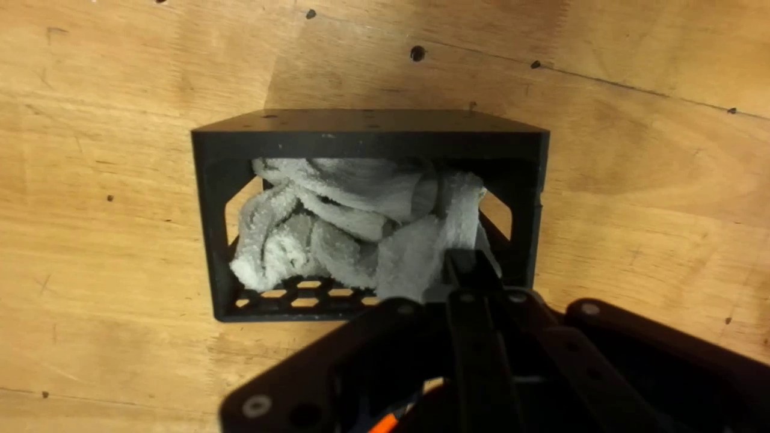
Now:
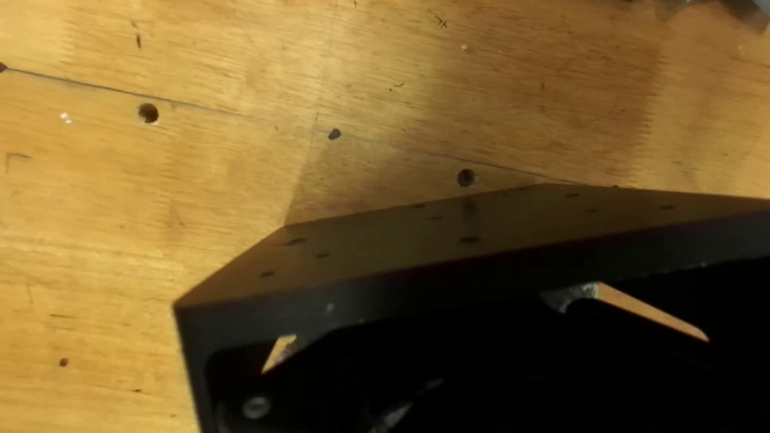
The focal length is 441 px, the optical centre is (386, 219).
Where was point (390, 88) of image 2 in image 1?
out of view
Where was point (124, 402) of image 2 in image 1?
[159, 229]
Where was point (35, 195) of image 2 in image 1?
[74, 63]
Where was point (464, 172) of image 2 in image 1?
[416, 48]
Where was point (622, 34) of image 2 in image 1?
out of view
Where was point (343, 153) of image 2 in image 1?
[318, 30]
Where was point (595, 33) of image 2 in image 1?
out of view
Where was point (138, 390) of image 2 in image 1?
[168, 220]
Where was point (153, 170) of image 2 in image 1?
[166, 43]
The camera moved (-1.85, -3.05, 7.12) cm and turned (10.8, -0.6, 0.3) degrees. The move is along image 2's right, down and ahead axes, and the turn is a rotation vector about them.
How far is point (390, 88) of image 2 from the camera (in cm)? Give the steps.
In image 1: out of view, so can't triangulate
Estimated depth ≈ 21.8 cm
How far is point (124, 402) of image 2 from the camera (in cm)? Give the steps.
In image 1: (159, 229)
Lens distortion: small
With the camera's turn undone = (159, 229) rotated by (-10.8, 0.6, -0.3) degrees = (160, 314)
Shift in y = 314 − 402 = -88 px
Pixels from centre = 314 − 219 = 95 px
Depth = (focal length × move down − pixels from centre × move ahead) ÷ shift = (441 × (-3.05) − 95 × 7.12) ÷ (-88) = (-1345.05 − 676.4) ÷ (-88) = -2021.45 ÷ (-88) = 23.0 cm
